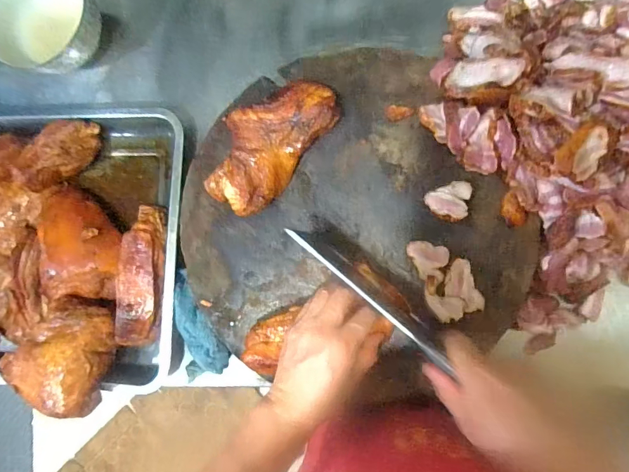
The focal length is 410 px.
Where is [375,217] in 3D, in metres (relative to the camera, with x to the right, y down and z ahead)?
(0.072, -0.022, 0.492)

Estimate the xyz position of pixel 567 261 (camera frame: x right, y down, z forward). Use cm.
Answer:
(28.3, 2.9, 46.2)

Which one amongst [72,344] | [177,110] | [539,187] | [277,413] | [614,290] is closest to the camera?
[277,413]

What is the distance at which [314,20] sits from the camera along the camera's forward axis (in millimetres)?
589

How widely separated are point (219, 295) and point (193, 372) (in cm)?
15.4

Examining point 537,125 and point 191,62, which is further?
point 191,62

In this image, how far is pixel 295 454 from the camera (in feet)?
1.247

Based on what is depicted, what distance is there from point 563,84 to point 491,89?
70 mm

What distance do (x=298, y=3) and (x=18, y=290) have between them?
1.880 feet

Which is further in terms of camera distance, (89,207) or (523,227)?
(89,207)

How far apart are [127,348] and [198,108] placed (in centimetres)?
35.9

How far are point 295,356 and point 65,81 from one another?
538 mm

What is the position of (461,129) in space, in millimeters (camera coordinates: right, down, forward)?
(161, -117, 452)

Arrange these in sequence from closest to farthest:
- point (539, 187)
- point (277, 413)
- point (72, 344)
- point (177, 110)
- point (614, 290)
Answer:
point (277, 413) → point (539, 187) → point (614, 290) → point (72, 344) → point (177, 110)

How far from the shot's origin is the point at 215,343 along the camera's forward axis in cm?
55.9

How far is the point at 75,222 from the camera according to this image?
1.872 feet

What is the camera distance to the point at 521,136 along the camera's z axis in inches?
16.70

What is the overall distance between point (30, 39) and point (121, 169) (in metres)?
0.215

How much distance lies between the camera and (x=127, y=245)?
1.848 ft

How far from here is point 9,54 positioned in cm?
58.4

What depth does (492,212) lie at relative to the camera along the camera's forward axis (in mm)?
455

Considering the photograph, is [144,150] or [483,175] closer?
[483,175]

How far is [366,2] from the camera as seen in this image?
58.9 centimetres
